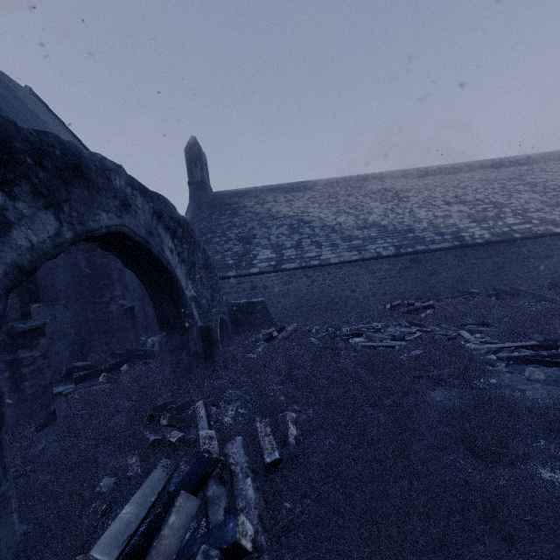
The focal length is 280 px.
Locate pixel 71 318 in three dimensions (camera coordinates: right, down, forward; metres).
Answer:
(-6.82, 1.27, 9.16)

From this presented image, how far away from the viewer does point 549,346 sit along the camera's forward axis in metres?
6.32

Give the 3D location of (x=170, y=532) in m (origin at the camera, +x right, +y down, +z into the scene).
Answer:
(-0.90, 2.07, 2.29)

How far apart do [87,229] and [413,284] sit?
557 inches

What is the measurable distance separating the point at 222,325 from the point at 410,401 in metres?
7.55

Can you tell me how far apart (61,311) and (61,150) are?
709cm

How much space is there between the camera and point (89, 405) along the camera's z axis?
6254 mm

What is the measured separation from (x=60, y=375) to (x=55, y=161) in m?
7.58

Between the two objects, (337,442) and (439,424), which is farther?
(439,424)

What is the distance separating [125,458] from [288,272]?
36.0ft

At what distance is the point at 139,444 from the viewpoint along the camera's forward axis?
398 cm

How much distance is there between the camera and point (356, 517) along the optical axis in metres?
2.51

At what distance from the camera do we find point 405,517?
2324 millimetres

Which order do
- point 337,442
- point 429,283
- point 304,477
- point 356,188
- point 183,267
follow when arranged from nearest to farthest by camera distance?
point 304,477 < point 337,442 < point 183,267 < point 429,283 < point 356,188

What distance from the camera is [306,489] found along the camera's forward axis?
3.04 m

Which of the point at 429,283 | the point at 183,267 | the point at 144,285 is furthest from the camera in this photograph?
the point at 429,283

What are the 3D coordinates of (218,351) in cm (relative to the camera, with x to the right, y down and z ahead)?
(-200, 231, 906)

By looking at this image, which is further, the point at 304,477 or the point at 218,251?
the point at 218,251

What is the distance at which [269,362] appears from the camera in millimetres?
7469

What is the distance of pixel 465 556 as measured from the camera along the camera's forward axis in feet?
6.90

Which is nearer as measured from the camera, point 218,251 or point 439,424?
point 439,424

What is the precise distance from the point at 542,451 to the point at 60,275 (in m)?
11.8

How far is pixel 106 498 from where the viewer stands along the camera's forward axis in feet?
10.9
